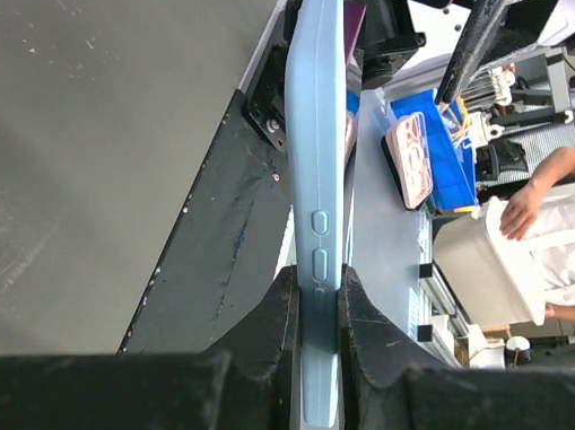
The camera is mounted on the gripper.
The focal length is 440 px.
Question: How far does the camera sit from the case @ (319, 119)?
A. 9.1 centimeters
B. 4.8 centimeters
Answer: A

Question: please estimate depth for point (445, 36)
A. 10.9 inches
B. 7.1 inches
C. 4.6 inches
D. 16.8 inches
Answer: D

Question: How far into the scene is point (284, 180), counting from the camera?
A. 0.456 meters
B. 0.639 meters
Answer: A

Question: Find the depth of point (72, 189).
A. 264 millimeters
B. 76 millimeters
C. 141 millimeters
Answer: A

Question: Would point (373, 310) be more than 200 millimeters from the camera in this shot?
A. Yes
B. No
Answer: B

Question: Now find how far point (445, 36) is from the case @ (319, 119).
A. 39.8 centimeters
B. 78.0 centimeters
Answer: A

